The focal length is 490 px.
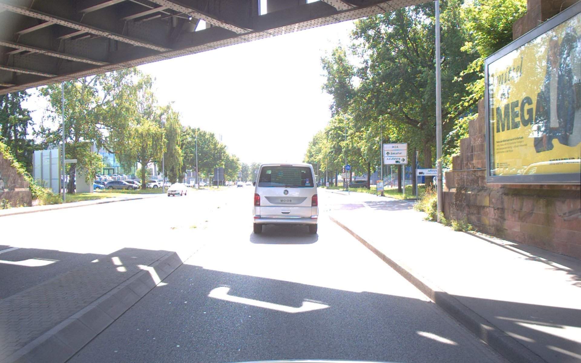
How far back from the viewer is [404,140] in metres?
40.0

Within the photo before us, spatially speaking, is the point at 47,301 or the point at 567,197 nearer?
the point at 47,301

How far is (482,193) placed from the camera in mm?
12330

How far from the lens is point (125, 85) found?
49.0 meters

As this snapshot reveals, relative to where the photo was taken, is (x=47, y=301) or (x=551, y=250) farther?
(x=551, y=250)

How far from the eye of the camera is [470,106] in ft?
43.1

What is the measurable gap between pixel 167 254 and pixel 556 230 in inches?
283

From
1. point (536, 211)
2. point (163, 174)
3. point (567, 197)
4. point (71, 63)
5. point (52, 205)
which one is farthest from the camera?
point (163, 174)

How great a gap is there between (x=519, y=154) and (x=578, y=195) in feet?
5.97

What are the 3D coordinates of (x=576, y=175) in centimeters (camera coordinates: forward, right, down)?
(811, 466, -5)

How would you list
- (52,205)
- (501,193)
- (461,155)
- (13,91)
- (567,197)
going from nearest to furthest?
(567,197) → (501,193) → (461,155) → (13,91) → (52,205)

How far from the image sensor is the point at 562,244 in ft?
29.0

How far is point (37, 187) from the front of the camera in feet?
108

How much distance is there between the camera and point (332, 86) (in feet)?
112

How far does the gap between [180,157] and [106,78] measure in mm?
63985

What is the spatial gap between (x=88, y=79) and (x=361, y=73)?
2152 cm

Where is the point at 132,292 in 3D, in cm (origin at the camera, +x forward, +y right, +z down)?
(617, -206, 137)

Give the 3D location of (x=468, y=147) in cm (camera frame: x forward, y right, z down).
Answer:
(1337, 475, -81)

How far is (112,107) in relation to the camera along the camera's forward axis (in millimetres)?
48620

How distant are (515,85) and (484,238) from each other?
3.34 metres

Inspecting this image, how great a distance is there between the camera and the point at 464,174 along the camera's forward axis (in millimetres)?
13716

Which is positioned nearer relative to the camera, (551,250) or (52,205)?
(551,250)

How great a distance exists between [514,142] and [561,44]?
2304 mm
